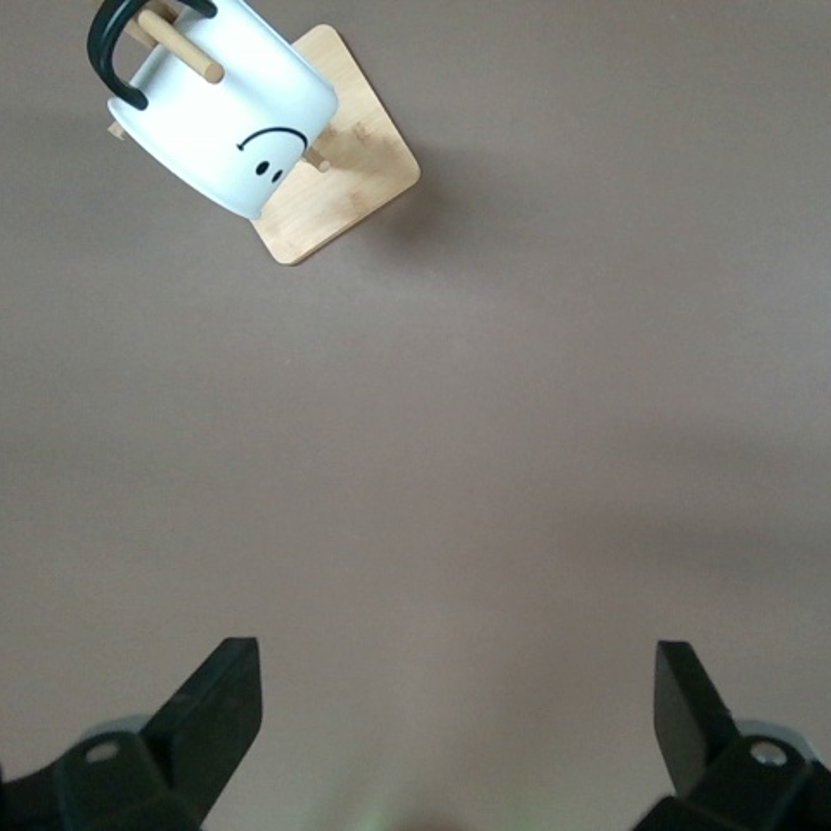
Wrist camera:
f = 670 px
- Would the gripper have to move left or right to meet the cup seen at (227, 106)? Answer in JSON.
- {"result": "left"}
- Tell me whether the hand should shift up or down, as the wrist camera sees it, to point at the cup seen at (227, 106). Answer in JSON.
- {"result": "up"}
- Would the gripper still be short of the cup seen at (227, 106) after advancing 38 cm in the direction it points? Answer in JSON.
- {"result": false}
